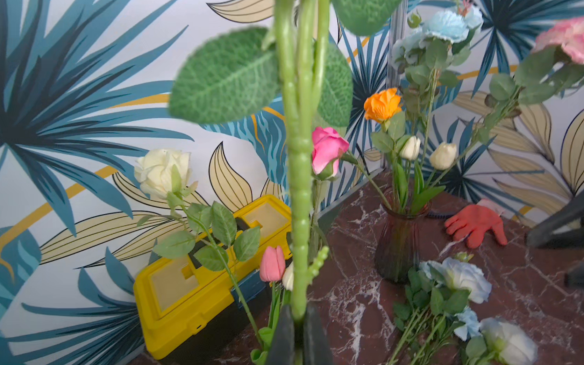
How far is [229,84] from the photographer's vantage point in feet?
0.228

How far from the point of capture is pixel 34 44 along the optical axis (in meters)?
0.321

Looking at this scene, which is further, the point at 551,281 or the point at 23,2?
the point at 551,281

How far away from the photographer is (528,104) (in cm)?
34.6

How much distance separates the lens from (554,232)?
0.194 m

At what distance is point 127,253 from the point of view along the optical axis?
0.488m

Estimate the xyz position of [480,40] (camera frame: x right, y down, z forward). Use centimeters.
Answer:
(48.6, -34.5, 58.8)

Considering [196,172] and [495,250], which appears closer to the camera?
[196,172]

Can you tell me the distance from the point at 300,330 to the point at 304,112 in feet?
0.234

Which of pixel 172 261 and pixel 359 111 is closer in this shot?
pixel 172 261

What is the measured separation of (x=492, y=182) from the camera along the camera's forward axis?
0.710 m

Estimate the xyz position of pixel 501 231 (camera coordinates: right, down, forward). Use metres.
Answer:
(0.575, 0.125, 0.629)

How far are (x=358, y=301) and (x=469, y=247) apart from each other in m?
0.336

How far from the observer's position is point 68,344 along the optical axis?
0.477m

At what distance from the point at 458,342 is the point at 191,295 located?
0.528 metres

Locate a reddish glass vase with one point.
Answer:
(399,239)

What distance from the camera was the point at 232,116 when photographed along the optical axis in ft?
0.241

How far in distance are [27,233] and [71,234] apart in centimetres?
5.1
